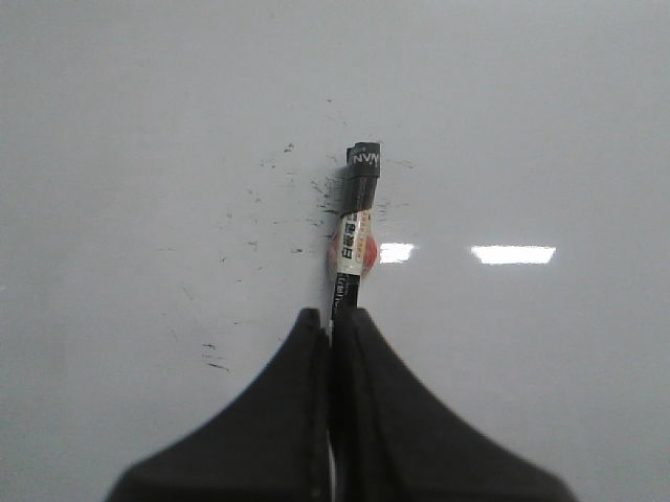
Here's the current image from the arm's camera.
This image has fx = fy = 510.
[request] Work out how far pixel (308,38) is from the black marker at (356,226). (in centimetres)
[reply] Straight line: 13.6 cm.
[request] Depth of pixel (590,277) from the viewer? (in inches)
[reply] It's roughly 12.7 in from the lens.
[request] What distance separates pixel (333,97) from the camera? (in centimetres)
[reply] Approximately 33.9 cm.
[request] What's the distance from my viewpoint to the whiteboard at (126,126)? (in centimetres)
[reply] Looks like 34.1 cm.
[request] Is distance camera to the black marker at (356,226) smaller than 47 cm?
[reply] Yes.
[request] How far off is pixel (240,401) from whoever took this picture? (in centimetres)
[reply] 7.9 cm, roughly.
